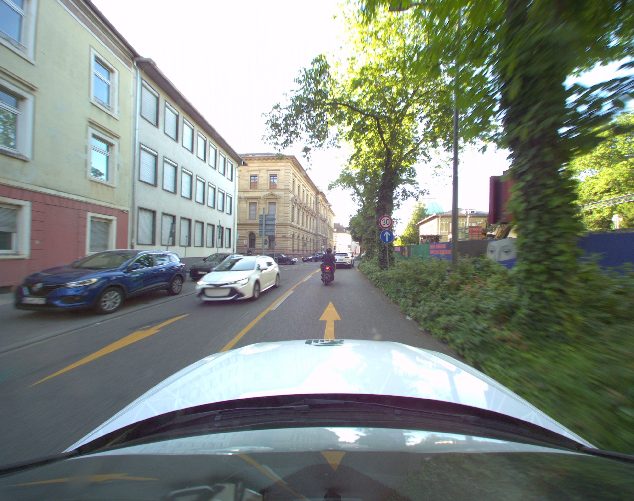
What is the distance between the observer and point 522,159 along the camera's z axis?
304 cm

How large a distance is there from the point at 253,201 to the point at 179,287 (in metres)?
31.4

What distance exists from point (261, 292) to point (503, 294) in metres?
6.79

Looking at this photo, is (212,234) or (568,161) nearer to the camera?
(568,161)

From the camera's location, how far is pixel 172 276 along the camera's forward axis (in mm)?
8554

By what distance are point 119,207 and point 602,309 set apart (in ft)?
53.9

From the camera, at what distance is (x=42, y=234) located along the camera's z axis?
27.6 ft

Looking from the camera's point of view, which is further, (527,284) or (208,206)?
(208,206)

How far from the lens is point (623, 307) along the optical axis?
353 cm

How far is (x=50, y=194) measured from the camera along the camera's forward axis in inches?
339

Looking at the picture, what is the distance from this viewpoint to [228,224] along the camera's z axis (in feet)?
79.8

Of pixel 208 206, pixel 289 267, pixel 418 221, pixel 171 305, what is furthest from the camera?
pixel 418 221

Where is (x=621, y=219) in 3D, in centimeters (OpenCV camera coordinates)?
(3075, -298, 2427)

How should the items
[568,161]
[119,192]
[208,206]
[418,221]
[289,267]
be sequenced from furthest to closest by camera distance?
[418,221], [289,267], [208,206], [119,192], [568,161]

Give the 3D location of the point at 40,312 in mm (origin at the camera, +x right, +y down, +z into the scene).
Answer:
(-7014, 1550, 5918)

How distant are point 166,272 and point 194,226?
11263mm

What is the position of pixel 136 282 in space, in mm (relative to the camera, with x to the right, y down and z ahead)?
(-5395, 970, 6931)

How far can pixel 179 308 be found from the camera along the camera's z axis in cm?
670

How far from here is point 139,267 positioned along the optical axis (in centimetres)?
698

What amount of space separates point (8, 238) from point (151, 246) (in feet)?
19.4

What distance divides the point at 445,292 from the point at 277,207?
35269 millimetres

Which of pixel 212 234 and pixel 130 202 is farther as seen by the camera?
pixel 212 234

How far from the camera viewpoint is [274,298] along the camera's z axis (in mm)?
7645
